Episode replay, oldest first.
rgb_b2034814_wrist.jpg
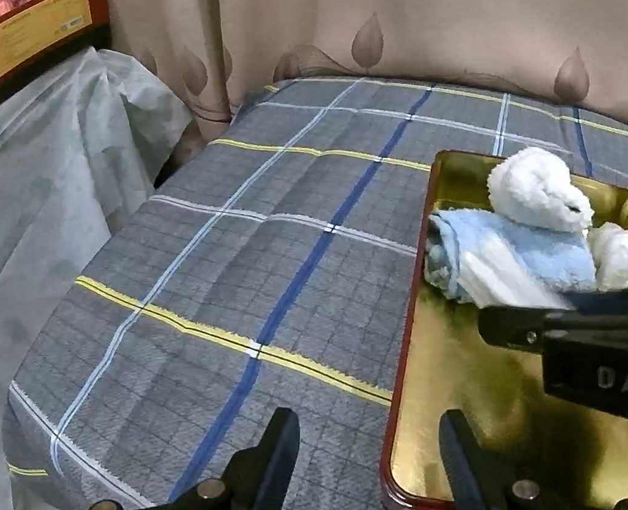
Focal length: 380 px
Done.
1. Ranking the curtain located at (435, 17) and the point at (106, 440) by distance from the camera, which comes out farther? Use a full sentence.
Between the curtain located at (435, 17) and the point at (106, 440), the object deeper in the scene is the curtain located at (435, 17).
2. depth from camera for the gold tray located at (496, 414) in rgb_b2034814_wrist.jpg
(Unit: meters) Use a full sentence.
The gold tray located at (496, 414) in rgb_b2034814_wrist.jpg appears at a camera distance of 0.161 m.
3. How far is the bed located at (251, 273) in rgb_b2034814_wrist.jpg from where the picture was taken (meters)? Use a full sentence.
The camera sees the bed located at (251, 273) in rgb_b2034814_wrist.jpg at a depth of 0.254 m.
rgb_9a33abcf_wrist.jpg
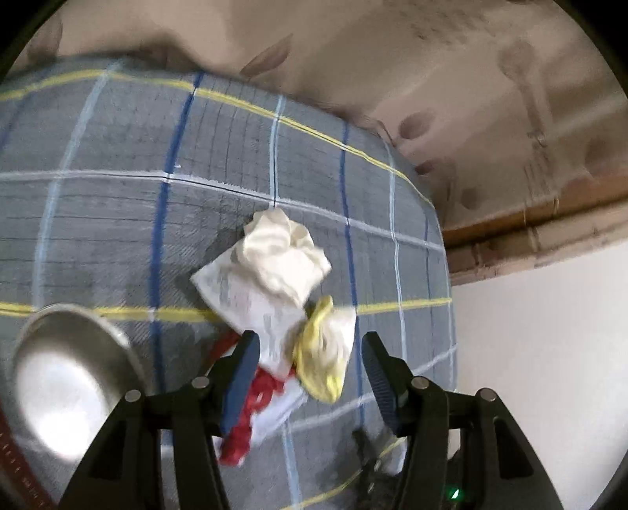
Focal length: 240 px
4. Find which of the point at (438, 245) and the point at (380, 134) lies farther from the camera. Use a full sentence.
Between the point at (438, 245) and the point at (380, 134), the greater distance from the camera belongs to the point at (438, 245).
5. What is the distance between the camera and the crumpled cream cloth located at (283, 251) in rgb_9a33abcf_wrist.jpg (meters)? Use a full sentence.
The picture puts the crumpled cream cloth located at (283, 251) in rgb_9a33abcf_wrist.jpg at a depth of 0.160 m.
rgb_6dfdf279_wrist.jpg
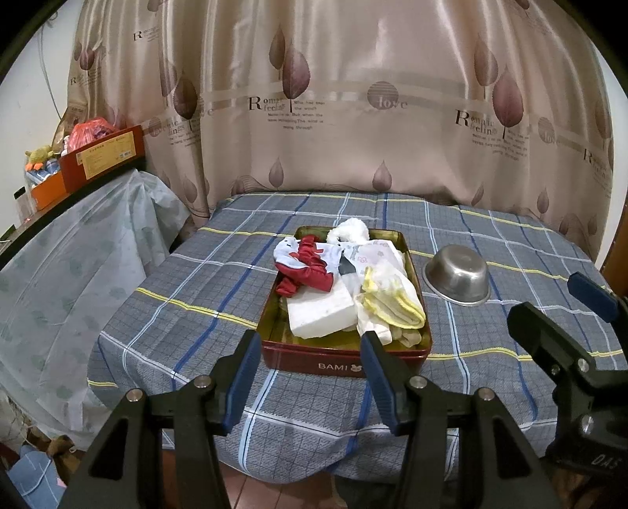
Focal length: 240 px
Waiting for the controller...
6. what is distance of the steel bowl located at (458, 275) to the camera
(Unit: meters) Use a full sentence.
As far as I can tell, the steel bowl located at (458, 275) is 0.304 m from the camera.
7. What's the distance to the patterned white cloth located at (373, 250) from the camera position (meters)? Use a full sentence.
The patterned white cloth located at (373, 250) has a depth from the camera of 0.324 m.
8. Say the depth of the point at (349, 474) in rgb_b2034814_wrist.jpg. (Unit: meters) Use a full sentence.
The picture puts the point at (349, 474) in rgb_b2034814_wrist.jpg at a depth of 0.152 m.
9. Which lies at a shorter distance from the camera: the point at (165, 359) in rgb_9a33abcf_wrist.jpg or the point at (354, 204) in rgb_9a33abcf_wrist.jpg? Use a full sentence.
Between the point at (165, 359) in rgb_9a33abcf_wrist.jpg and the point at (354, 204) in rgb_9a33abcf_wrist.jpg, the one that comes first in depth is the point at (165, 359) in rgb_9a33abcf_wrist.jpg.
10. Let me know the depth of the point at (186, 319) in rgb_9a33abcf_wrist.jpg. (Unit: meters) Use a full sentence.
The distance from the camera to the point at (186, 319) in rgb_9a33abcf_wrist.jpg is 0.161 m.
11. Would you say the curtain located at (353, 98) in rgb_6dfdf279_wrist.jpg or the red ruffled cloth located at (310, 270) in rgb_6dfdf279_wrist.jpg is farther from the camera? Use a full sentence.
Of the curtain located at (353, 98) in rgb_6dfdf279_wrist.jpg and the red ruffled cloth located at (310, 270) in rgb_6dfdf279_wrist.jpg, the camera is farther from the curtain.
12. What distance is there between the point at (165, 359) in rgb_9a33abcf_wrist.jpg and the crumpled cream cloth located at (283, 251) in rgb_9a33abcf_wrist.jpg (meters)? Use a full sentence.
The distance separating the point at (165, 359) in rgb_9a33abcf_wrist.jpg and the crumpled cream cloth located at (283, 251) in rgb_9a33abcf_wrist.jpg is roughly 0.118 m.
